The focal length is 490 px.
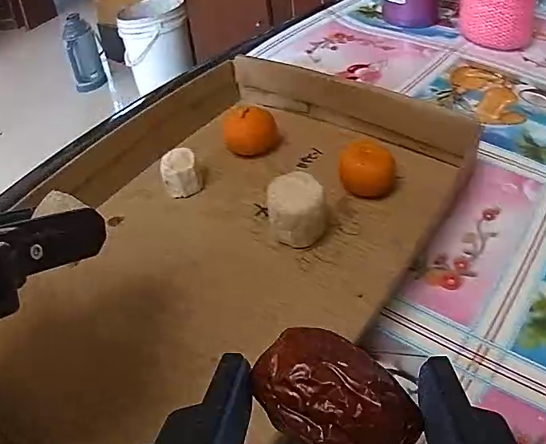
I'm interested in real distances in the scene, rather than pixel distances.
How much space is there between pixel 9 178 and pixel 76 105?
0.505 m

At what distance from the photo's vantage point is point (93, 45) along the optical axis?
2063mm

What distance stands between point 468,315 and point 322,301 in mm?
72

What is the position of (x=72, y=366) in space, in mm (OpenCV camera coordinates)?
(-102, 70, 224)

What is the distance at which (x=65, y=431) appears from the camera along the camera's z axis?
199mm

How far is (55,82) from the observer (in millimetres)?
2312

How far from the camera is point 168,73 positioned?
1.925 m

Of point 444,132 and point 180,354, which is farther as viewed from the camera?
point 444,132

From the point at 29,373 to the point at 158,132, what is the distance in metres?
0.186

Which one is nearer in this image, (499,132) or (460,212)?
(460,212)

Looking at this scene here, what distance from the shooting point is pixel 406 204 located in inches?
10.92

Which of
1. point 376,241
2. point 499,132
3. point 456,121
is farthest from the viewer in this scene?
point 499,132

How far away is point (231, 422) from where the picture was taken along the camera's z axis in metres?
0.092

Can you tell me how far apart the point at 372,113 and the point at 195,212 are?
13.4cm

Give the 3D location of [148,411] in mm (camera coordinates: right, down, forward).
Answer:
(-57, 83, 203)

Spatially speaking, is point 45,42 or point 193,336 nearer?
point 193,336

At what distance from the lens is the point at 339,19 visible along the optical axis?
0.494 metres

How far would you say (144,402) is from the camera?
207 millimetres

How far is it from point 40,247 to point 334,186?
0.186 metres

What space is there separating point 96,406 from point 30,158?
187.7cm

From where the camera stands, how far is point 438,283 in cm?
23.9

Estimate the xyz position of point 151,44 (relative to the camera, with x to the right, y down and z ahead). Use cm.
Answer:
(-49.6, -70.2, 182.4)

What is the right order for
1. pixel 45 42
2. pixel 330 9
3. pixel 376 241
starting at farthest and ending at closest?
pixel 45 42, pixel 330 9, pixel 376 241
